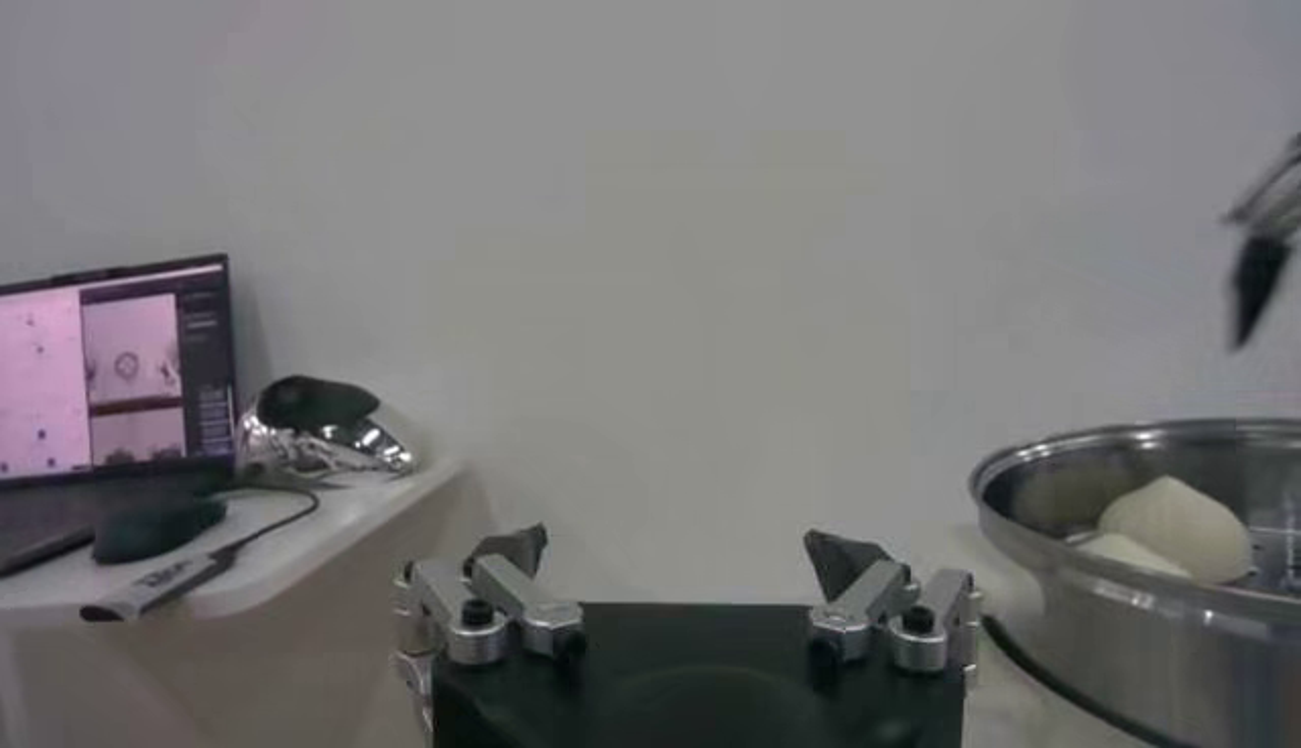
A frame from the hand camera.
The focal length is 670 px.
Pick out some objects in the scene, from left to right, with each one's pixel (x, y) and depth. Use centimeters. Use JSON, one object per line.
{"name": "laptop", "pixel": [118, 391], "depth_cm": 78.4}
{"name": "black computer mouse", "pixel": [143, 533], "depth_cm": 50.8}
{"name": "white steamed bun", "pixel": [1182, 525], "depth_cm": 40.0}
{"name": "stainless steel pot", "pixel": [1188, 663], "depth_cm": 24.8}

